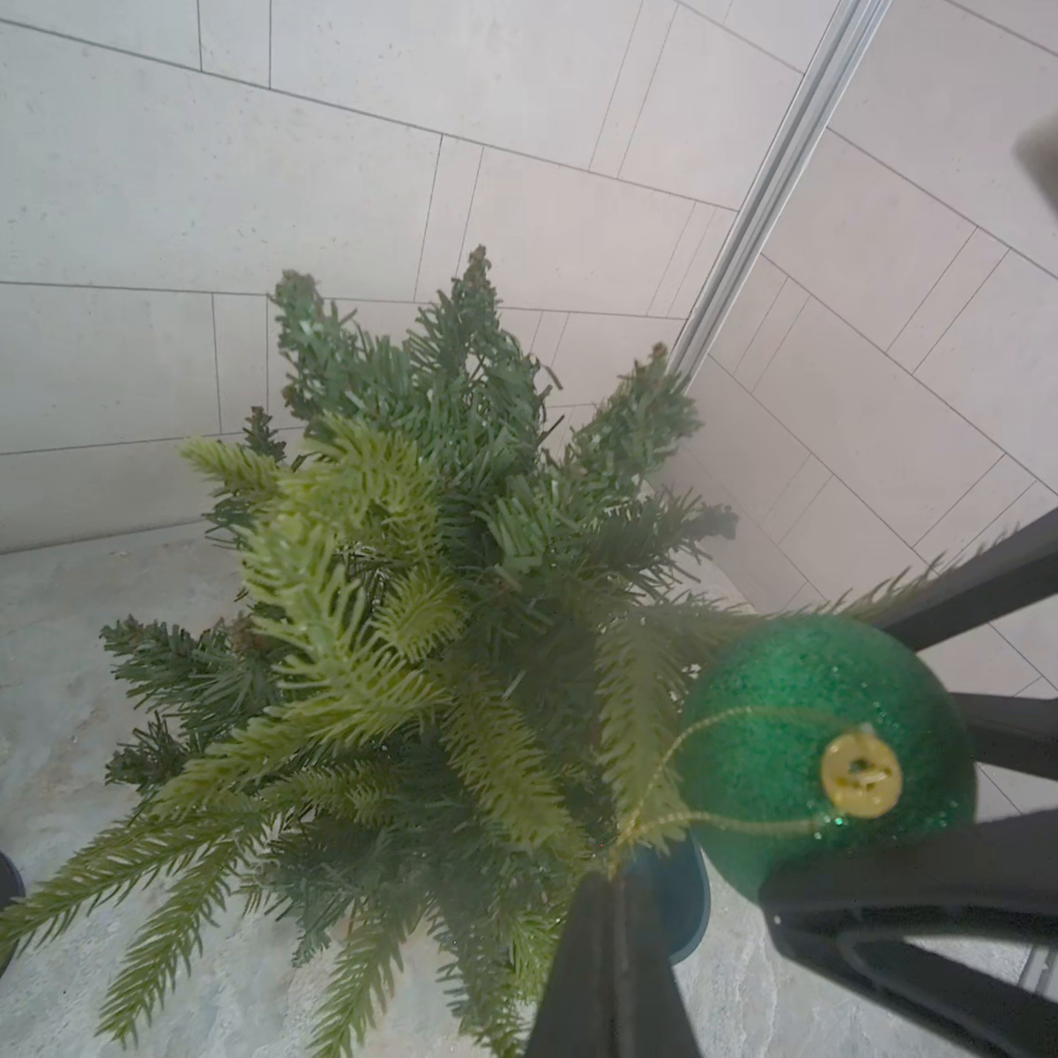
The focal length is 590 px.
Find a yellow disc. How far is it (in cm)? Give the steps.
Position in the image: (856, 769)
Opposite edges: (823, 787), (898, 762)
Apparent size = sqrt((898 - 823)^2 + (787 - 762)^2) = 79 px
Real size: about 1.3 cm
Depth = focal length * real size / apparent size = 590 * 1.3 / 79 = 9.7 cm
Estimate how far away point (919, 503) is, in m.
0.658
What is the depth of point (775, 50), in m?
0.562
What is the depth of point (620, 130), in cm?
52.8
